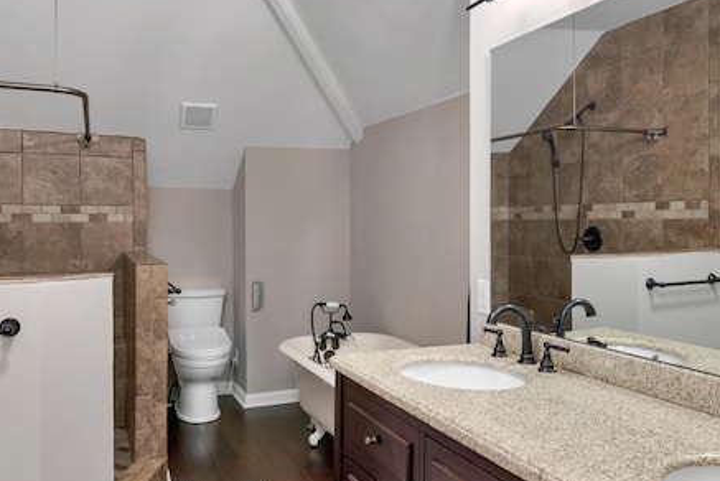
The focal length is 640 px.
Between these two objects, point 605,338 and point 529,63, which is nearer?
point 605,338

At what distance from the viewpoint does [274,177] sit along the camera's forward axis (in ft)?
15.1

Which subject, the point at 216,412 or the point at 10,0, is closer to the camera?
the point at 10,0

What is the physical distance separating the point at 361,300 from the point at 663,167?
10.4 feet

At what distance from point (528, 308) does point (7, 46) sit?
10.1 feet

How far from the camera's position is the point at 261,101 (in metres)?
4.27

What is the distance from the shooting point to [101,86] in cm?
385

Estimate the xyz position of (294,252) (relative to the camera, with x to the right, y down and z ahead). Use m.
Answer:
(-0.47, 0.09, 4.67)

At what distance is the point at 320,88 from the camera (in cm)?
430

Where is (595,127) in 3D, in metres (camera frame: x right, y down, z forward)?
(0.67, -0.32, 1.79)

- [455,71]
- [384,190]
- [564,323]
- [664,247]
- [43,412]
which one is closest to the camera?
[664,247]

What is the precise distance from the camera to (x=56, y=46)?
3.55 m

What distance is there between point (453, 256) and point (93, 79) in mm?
2344

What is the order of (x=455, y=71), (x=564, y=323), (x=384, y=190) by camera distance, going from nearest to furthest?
(x=564, y=323) < (x=455, y=71) < (x=384, y=190)

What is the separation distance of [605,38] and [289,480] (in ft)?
8.52

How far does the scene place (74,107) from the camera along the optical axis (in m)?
3.93

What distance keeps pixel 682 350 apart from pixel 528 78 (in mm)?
996

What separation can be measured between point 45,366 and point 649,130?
2.03 meters

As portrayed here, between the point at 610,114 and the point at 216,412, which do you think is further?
the point at 216,412

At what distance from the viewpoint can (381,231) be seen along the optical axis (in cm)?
424

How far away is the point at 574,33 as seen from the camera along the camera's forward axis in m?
1.84

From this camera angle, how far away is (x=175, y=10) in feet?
11.8

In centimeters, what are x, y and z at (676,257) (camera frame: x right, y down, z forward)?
(77, 4, 154)
